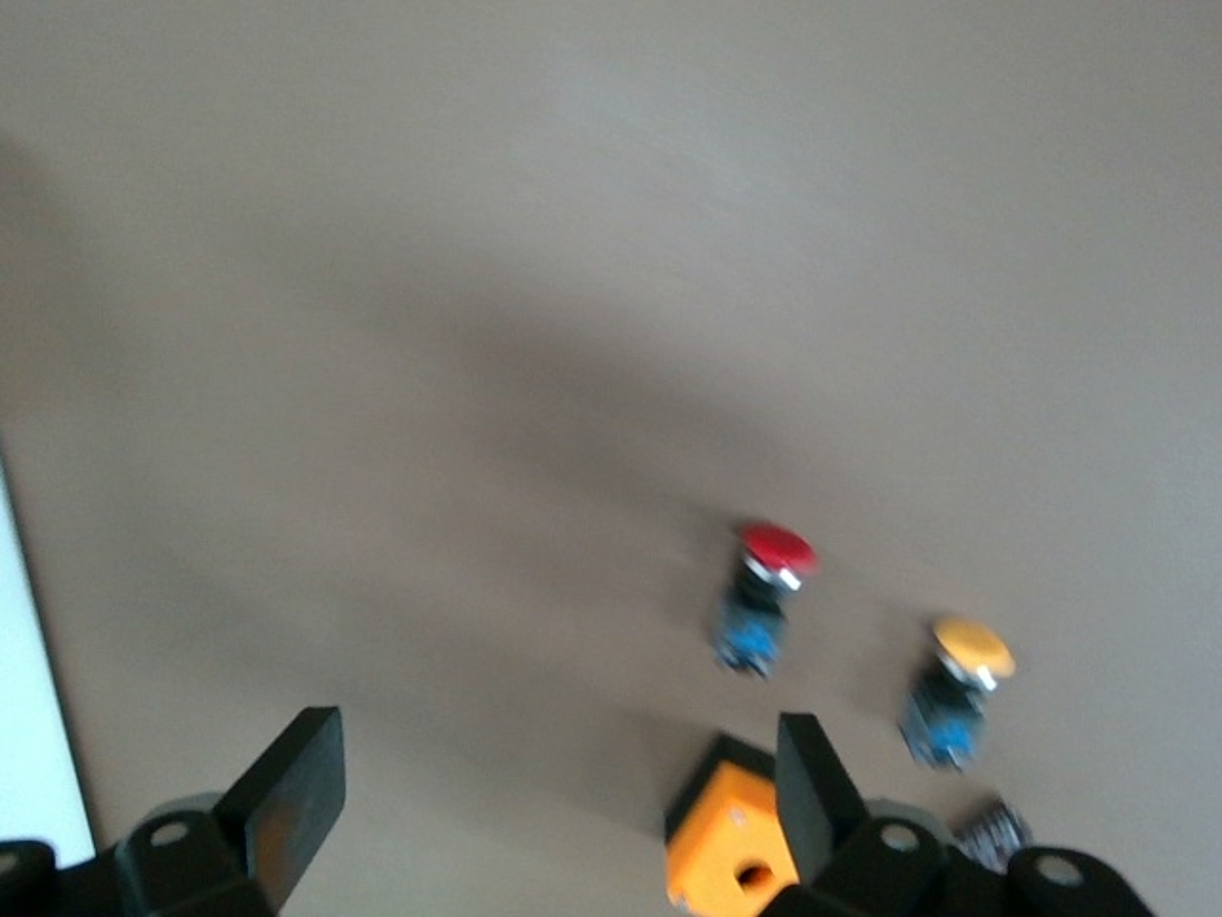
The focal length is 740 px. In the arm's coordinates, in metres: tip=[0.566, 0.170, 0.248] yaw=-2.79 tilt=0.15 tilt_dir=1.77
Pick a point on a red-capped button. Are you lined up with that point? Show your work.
Red-capped button: at (774, 545)
Where the gripper would land: (601, 450)
Offset right in the picture ≈ 0.094 m
Offset up in the picture ≈ -0.047 m
Picture right, in the arm's axes = (cos(yaw), sin(yaw)) = (cos(-2.79), sin(-2.79)) = (-0.939, -0.344)
Picture up, in the arm's axes = (-sin(yaw), cos(yaw)) = (0.344, -0.939)
Move = offset right * picture right + offset up * picture up = 0.094 * (-0.939, -0.344) + (-0.047) * (0.344, -0.939) = (-0.104, 0.012) m
New position = tip + move = (0.566, 0.170) + (-0.104, 0.012) = (0.462, 0.182) m
Length of the move = sqrt((-0.104)^2 + 0.012^2) = 0.105 m
Lined up (within 0.02 m)? 0.105 >= 0.02, so no
